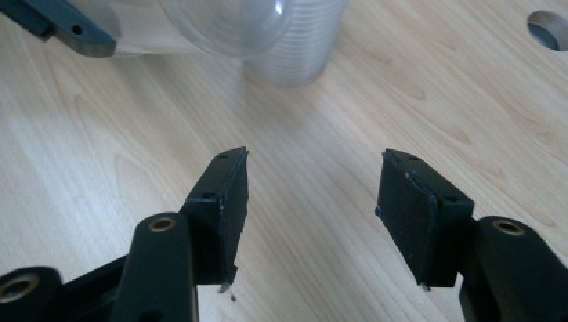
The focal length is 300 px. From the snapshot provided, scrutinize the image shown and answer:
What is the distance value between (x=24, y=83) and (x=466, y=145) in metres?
0.341

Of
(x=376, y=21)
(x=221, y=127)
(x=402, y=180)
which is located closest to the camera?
(x=402, y=180)

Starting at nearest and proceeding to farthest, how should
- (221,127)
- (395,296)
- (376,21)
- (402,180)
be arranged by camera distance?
1. (402,180)
2. (395,296)
3. (221,127)
4. (376,21)

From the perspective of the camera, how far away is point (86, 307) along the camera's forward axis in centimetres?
6.1

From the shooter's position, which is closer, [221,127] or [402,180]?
[402,180]

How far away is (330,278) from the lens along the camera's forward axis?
7.72 inches

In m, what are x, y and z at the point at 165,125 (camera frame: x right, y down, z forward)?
(-0.087, -0.026, 0.220)

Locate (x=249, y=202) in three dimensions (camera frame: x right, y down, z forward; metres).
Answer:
(-0.024, 0.029, 0.208)

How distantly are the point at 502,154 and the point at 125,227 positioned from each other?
28.7cm

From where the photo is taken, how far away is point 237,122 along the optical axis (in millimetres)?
226

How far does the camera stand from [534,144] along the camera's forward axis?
24.6cm

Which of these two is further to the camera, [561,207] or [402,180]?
[561,207]

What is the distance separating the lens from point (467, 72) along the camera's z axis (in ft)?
0.866

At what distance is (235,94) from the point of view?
234 millimetres

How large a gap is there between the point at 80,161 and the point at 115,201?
0.039 metres

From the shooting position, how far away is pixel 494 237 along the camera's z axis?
65mm

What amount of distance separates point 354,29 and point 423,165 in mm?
214

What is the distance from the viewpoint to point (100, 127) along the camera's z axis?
0.214 meters

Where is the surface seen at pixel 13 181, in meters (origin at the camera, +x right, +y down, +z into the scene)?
(-0.178, 0.014, 0.196)

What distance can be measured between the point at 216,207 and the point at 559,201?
27.9cm

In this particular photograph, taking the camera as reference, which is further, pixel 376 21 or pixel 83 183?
pixel 376 21

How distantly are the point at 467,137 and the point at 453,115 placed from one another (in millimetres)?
21

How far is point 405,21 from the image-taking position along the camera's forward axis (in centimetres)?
27.7
